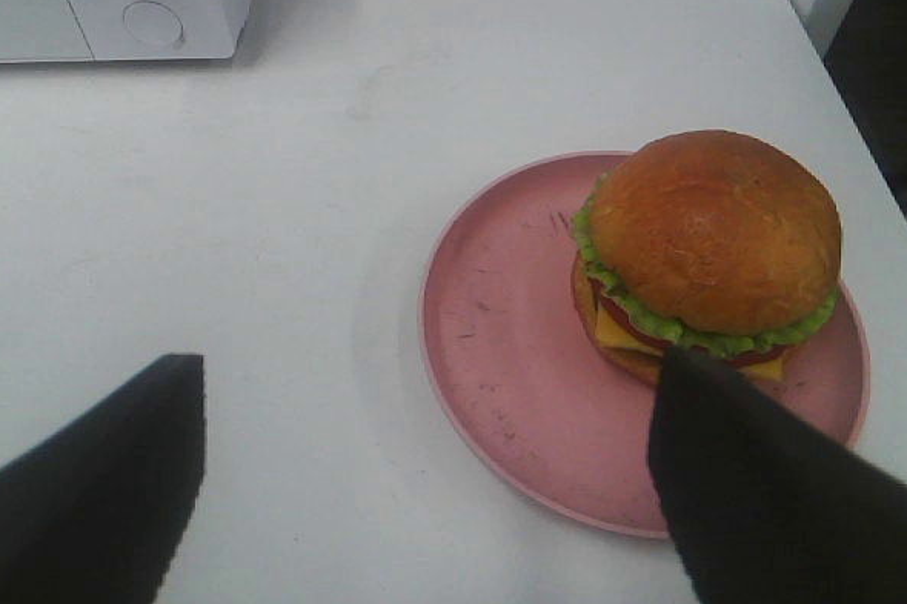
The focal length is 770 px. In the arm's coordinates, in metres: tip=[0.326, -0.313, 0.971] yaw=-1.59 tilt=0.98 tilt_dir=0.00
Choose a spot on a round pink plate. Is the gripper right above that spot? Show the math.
Round pink plate: at (497, 331)
Spot straight below the gripper: below the picture
Error right in the picture ≈ 0.037 m
Error up in the picture ≈ 0.130 m
Picture right, in the arm's axes = (cos(yaw), sin(yaw)) = (cos(-1.59), sin(-1.59)) = (-0.019, -1.000)
Picture up, in the arm's axes = (-sin(yaw), cos(yaw)) = (1.000, -0.019)
Move = error right × picture right + error up × picture up = 0.037 × (-0.019, -1.000) + 0.130 × (1.000, -0.019) = (0.129, -0.039) m
Target = tip + move = (0.326, -0.313) + (0.129, -0.039) = (0.455, -0.352) m
Distance to move = √(0.129² + (-0.039)²) = 0.135 m
Lined up (within 0.02 m)? 0.135 ≥ 0.02, so no
